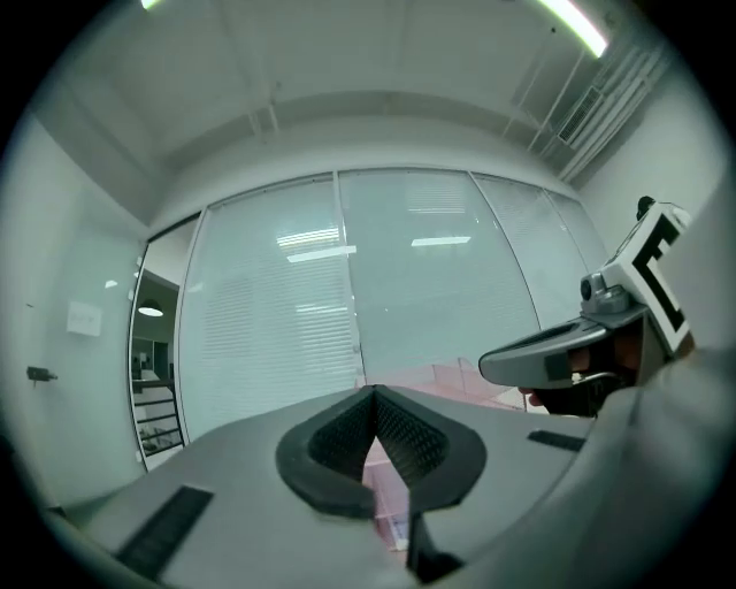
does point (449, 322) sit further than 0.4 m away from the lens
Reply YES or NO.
YES
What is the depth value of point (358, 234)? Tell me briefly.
Close to 0.928 m.
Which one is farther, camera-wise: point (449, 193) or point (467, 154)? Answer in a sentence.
I'd go with point (467, 154).
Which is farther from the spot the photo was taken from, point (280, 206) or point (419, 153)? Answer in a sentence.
Point (419, 153) is deeper.
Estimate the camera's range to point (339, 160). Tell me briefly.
1.110 m from the camera.
